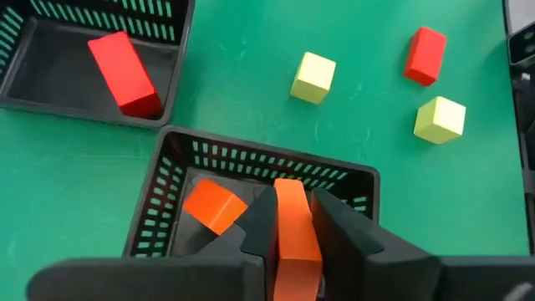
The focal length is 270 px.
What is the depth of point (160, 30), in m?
0.248
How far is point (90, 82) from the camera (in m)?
0.245
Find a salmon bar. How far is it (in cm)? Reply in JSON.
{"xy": [290, 227], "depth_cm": 8.8}
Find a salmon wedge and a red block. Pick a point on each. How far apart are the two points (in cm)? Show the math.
Salmon wedge: pixel (214, 206), depth ~ 20.9 cm
Red block: pixel (125, 71), depth ~ 22.2 cm
Gap in the image plane ~ 13.2 cm
Depth gap = 22.2 - 20.9 = 1.3 cm
Straight-line distance = sqrt(gap in the image plane**2 + depth gap**2) = sqrt(13.2**2 + 1.3**2) = 13.3 cm
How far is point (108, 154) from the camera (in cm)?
23.2
